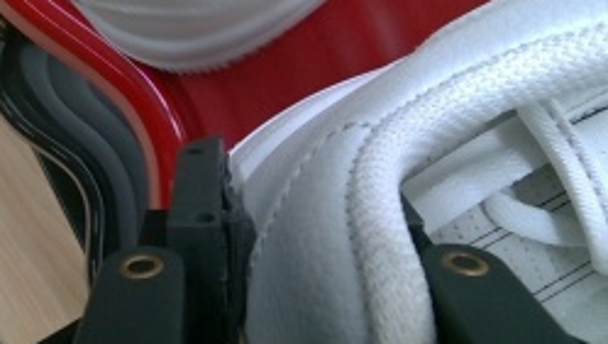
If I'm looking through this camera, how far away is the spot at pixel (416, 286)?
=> The spot at pixel (416, 286) sits about 2.8 inches away.
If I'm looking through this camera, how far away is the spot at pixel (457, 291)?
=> The spot at pixel (457, 291) sits about 2.8 inches away.
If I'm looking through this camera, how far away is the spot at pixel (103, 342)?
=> The spot at pixel (103, 342) sits about 2.2 inches away.
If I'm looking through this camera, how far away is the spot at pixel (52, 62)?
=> The spot at pixel (52, 62) sits about 14.4 inches away.
